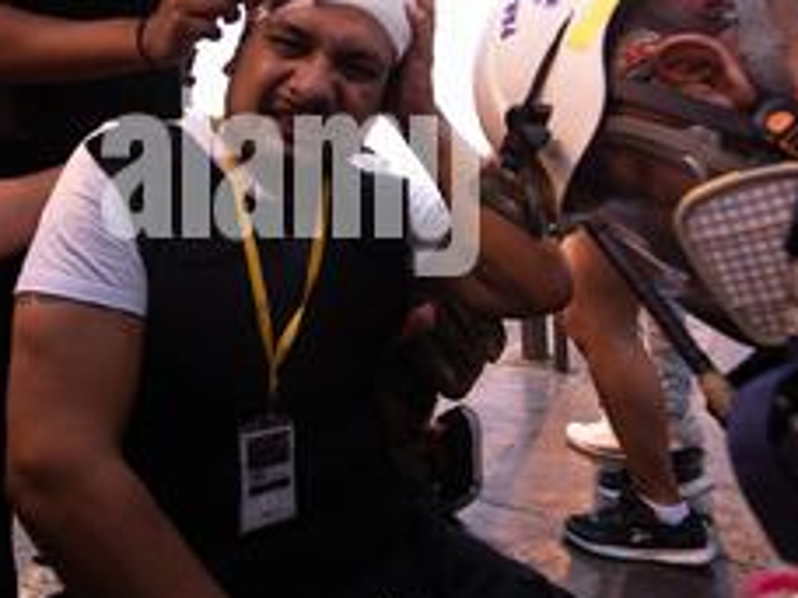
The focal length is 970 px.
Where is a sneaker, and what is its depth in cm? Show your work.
Pixel: (642, 536)
Endpoints: (565, 526), (715, 547)
Apparent size = √((715 - 565)² + (547 - 526)²) = 151 px
Physical size ≈ 26.1 cm
Depth = focal length · physical size / apparent size = 970 · 26.1 / 151 = 167.7 cm
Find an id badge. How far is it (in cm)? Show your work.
Pixel: (267, 477)
Endpoints: (260, 529), (271, 421)
Apparent size = √((271 - 260)² + (529 - 421)²) = 109 px
Physical size ≈ 10.8 cm
Depth = focal length · physical size / apparent size = 970 · 10.8 / 109 = 96.1 cm
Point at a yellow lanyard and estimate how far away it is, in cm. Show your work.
Pixel: (260, 281)
Endpoints: (236, 169), (274, 400)
Apparent size = √((274 - 236)² + (400 - 169)²) = 234 px
Physical size ≈ 23.2 cm
Depth = focal length · physical size / apparent size = 970 · 23.2 / 234 = 96.2 cm
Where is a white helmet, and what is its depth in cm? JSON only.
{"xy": [568, 36], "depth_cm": 100.6}
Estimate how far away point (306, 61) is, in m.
1.049
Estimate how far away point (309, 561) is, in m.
0.974
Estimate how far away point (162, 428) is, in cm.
93.5
